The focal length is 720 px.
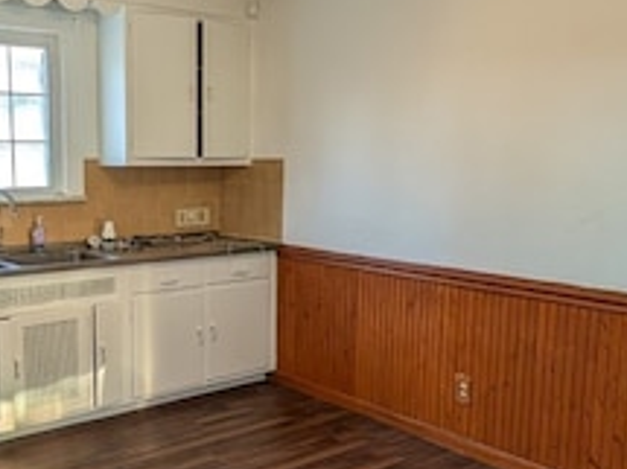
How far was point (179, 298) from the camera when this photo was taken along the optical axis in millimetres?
3944

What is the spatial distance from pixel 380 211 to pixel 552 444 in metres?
1.34

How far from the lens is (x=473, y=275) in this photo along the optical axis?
11.5 feet

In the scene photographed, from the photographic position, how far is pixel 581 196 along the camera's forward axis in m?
3.16

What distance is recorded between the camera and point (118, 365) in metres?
3.69

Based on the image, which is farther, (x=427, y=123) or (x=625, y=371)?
(x=427, y=123)

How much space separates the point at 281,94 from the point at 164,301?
56.4 inches

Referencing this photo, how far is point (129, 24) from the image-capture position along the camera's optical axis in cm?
387

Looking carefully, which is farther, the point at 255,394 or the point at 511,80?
the point at 255,394

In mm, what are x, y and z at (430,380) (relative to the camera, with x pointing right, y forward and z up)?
(529, 3701, -717)

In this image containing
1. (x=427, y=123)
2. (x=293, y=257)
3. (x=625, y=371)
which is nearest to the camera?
(x=625, y=371)

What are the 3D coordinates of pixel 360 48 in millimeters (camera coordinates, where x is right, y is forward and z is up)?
(202, 3901, 970)

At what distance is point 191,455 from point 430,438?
1.18 metres

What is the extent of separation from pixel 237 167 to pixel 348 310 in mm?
1262

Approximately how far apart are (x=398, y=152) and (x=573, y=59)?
0.91 m

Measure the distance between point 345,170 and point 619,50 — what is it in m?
1.44

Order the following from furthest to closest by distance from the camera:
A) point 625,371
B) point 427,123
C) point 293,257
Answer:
point 293,257, point 427,123, point 625,371

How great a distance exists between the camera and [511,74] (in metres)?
3.32

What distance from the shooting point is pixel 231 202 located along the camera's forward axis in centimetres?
474

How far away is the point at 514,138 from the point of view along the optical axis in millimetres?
3331

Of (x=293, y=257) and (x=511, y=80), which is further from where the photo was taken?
(x=293, y=257)

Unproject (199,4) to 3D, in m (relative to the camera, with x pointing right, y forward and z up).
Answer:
(-0.69, 4.18, 1.34)

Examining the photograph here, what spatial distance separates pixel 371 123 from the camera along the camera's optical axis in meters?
3.87
